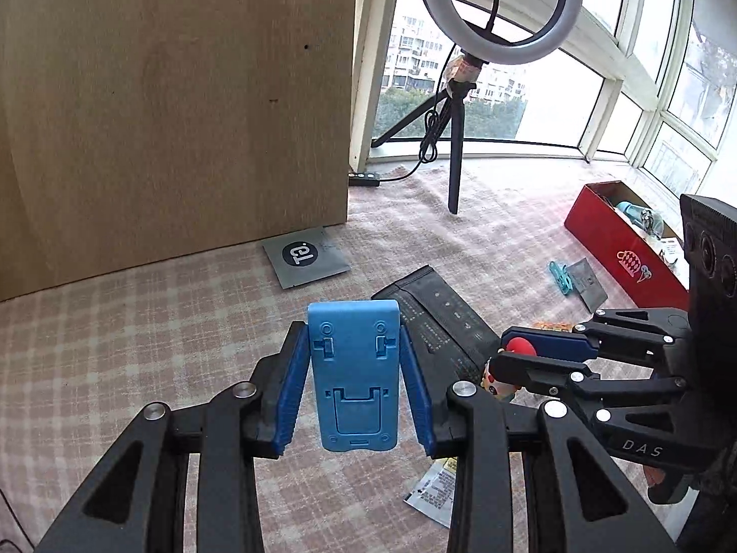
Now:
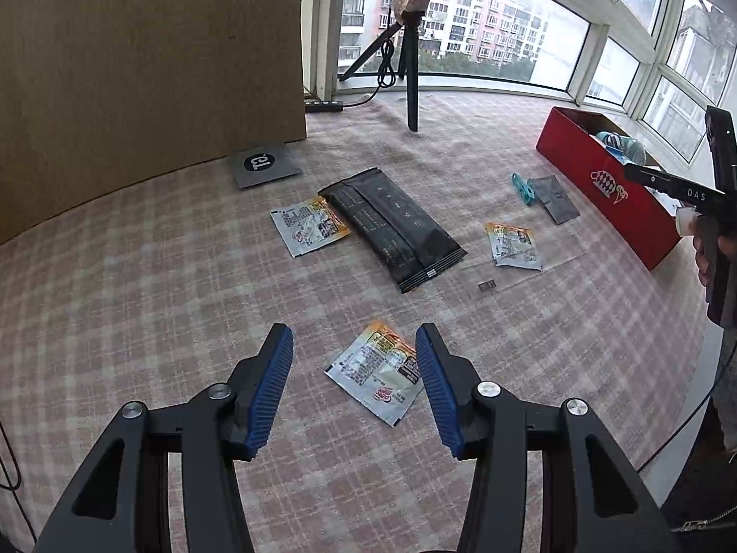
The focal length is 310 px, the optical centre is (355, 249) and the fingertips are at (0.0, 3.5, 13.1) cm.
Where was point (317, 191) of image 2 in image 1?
[370, 296]
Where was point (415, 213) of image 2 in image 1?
[474, 323]
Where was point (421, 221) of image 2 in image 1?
[482, 332]
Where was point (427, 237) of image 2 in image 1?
[489, 351]
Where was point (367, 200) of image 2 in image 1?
[427, 310]
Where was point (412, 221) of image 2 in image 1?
[473, 333]
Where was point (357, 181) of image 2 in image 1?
[412, 283]
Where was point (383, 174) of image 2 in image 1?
[436, 273]
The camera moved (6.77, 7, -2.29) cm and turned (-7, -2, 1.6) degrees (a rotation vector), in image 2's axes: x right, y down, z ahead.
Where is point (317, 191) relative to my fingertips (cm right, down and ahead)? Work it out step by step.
In image 1: (370, 296)
Lens distortion: small
Without the rotation = (370, 296) rotated by (7, 2, -1.6) degrees = (381, 257)
Parallax in y = 257 - 191 = 66 px
Pixels from centre = 257 - 249 = 8 px
Depth = (focal length · move down - pixels from centre · move ahead) / parallax = (310 · 7 - 8 · (-2.29)) / 66 = (2170 - (-18.32)) / 66 = 2188.32 / 66 = 33.2 cm
Right of the camera = (x - centre x) · depth / focal length = (317 - 355) · 33.2 / 310 = -4.1 cm
Down from the camera = (y - centre y) · depth / focal length = (191 - 249) · 33.2 / 310 = -6.2 cm
Offset = (right, down, depth) - fingertips = (-4.1, -6.2, 33.2) - (0.0, 3.5, 13.1) = (-4.1, -9.7, 20.1) cm
Would closing now pinch that exact spot? no
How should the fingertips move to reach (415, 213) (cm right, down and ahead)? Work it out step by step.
In image 1: (474, 323)
Lens distortion: too large to triangulate
Estimated depth ≈ 30.4 cm
Right of the camera = (x - centre x) · depth / focal length = (415 - 355) · 30.4 / 310 = 5.9 cm
Down from the camera = (y - centre y) · depth / focal length = (213 - 249) · 30.4 / 310 = -3.5 cm
Offset = (right, down, depth) - fingertips = (5.9, -3.5, 30.4) - (0.0, 3.5, 13.1) = (5.9, -7.0, 17.3) cm
Would closing now pinch that exact spot? no
